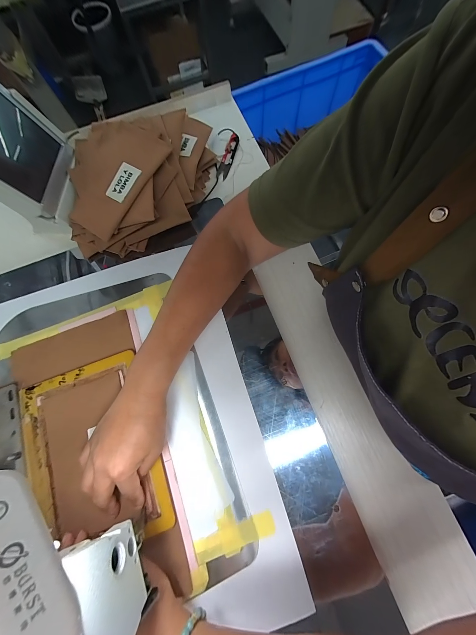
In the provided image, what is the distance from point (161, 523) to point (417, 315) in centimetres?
36.4

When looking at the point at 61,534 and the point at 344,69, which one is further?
the point at 344,69

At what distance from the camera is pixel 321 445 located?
0.982ft

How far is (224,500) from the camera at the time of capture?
0.932ft

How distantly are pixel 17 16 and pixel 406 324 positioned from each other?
9.165 ft

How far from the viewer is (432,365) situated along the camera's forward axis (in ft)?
0.635

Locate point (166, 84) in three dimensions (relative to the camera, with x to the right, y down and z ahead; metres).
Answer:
(-0.501, -1.638, 1.587)

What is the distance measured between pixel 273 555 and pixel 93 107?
246.3 cm

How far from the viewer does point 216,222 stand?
27.8cm

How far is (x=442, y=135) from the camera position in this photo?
144 mm

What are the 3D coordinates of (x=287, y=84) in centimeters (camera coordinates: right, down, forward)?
(12.7, -59.8, 57.7)

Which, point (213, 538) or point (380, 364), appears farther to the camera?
point (213, 538)

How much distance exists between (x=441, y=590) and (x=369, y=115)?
0.486 meters

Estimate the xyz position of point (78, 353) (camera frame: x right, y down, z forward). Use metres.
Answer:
(-0.238, 0.054, 0.341)

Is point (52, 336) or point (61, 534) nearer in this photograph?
point (61, 534)

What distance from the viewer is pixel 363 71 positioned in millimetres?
624

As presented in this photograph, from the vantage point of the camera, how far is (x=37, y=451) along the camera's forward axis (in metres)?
0.307

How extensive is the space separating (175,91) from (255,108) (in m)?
1.530

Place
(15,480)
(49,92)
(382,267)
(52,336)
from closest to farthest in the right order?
(15,480), (382,267), (52,336), (49,92)

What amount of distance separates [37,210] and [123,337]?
25.4 centimetres

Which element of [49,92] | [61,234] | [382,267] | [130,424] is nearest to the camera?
[382,267]

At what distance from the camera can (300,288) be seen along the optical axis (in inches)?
14.50

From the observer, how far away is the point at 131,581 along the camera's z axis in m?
0.192
